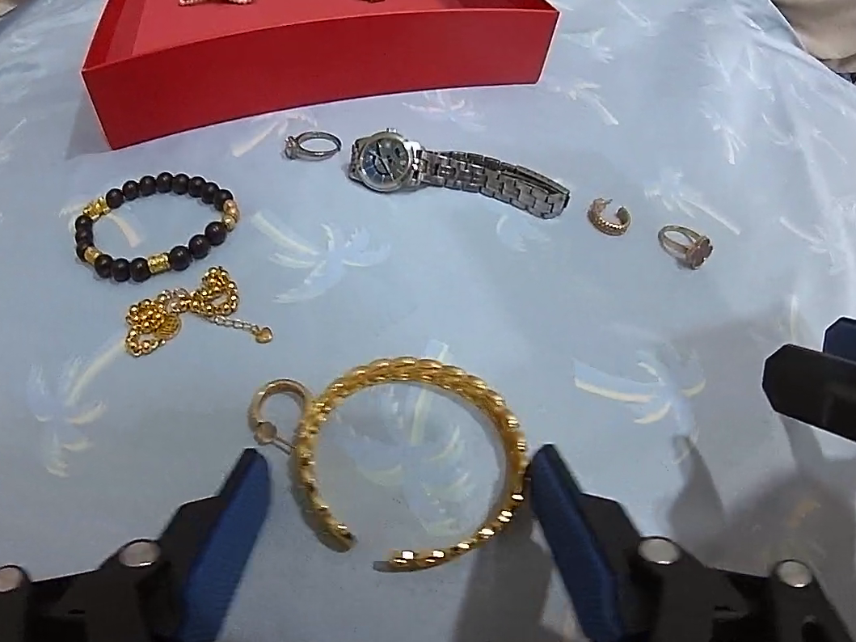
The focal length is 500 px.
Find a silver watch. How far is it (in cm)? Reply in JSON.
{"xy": [452, 173], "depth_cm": 19.3}
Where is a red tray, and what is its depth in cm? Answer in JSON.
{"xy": [314, 72], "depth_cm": 21.5}
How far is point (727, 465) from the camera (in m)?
0.129
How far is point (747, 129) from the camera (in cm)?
25.8
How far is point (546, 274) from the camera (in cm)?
17.1
